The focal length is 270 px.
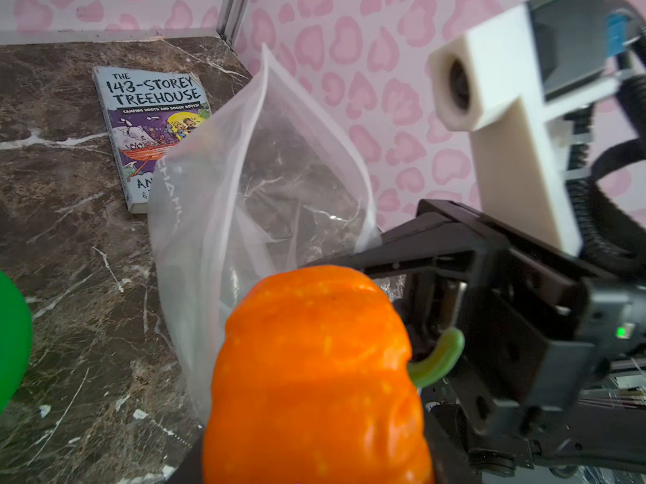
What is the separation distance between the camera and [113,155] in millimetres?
335

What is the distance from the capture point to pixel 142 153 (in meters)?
0.334

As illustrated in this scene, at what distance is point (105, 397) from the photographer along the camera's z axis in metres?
0.244

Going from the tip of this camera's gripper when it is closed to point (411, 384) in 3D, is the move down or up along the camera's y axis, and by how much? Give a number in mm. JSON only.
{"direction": "up", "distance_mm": 19}

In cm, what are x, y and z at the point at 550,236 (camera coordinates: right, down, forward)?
(8.9, -0.2, 10.7)

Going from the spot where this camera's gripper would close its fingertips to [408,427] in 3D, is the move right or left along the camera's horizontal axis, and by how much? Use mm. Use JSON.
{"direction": "right", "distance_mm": 19}

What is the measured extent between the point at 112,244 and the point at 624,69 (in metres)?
0.398

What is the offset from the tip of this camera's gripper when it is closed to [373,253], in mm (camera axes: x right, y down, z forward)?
(24, -46, 26)

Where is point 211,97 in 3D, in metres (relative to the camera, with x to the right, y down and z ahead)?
(-0.194, -0.236, 0.469)

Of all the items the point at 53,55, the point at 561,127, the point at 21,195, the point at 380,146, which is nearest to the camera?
the point at 561,127

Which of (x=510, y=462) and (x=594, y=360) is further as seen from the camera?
(x=594, y=360)

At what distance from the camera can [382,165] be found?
0.600 meters

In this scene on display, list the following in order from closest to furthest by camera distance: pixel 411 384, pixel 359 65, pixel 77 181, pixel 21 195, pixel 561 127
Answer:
pixel 411 384 < pixel 561 127 < pixel 21 195 < pixel 77 181 < pixel 359 65

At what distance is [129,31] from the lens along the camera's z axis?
439mm

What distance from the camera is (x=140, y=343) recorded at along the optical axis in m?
0.274

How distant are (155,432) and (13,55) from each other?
1.566ft

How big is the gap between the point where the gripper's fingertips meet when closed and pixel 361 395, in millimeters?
43

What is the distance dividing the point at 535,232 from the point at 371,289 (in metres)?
0.084

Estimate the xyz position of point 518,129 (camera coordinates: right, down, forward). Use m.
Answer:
(0.072, -0.039, 0.099)

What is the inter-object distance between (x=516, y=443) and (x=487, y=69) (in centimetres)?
10.4

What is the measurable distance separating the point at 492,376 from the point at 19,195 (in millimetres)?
414

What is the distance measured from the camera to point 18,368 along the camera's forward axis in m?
0.160

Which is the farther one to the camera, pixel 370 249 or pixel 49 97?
pixel 49 97

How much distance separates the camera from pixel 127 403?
0.820 ft

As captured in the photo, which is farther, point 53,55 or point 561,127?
point 53,55

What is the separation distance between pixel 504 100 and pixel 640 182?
0.538 meters

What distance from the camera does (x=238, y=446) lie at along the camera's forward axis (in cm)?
5.5
